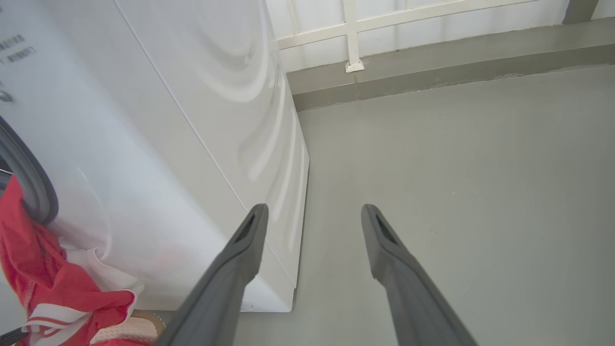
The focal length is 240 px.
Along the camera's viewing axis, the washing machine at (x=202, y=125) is 0.225m out.
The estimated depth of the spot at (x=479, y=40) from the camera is 0.918m.
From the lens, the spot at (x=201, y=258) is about 0.270m away.
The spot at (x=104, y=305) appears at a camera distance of 0.278m.
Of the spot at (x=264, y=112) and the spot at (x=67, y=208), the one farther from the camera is the spot at (x=264, y=112).
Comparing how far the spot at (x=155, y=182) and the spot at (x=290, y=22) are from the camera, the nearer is the spot at (x=155, y=182).
